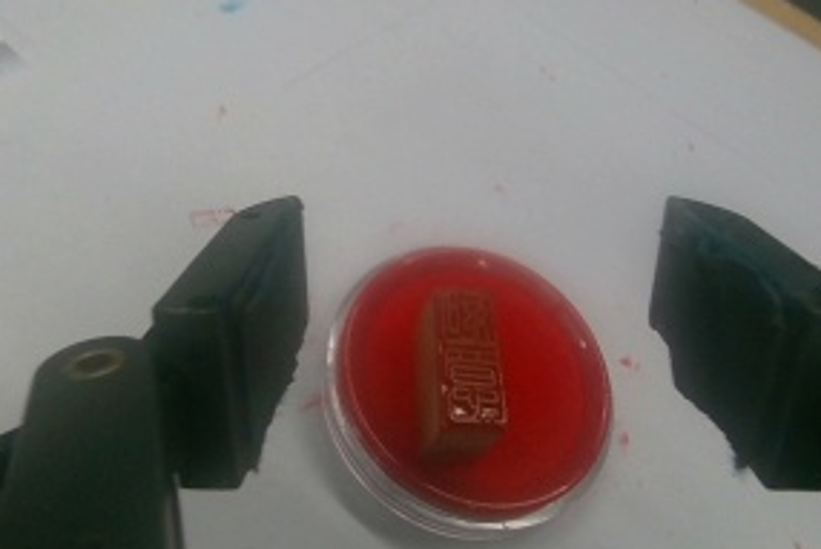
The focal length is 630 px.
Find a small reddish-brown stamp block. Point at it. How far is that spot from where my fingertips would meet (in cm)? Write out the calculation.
Where the fingertips would meet: at (481, 260), depth ≈ 11.2 cm
Small reddish-brown stamp block: at (460, 383), depth ≈ 13.8 cm
Forward = object depth - fingertip depth = 13.8 - 11.2 = 2.6 cm
Right of the fingertips ≈ -0.3 cm
Down from the fingertips ≈ 2.9 cm
Straight-line distance = √(forward² + right² + down²) = √(2.6² + (-0.3)² + 2.9²) = 3.9 cm
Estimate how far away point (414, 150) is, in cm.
22.9
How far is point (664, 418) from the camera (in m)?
0.191
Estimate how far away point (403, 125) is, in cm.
23.5
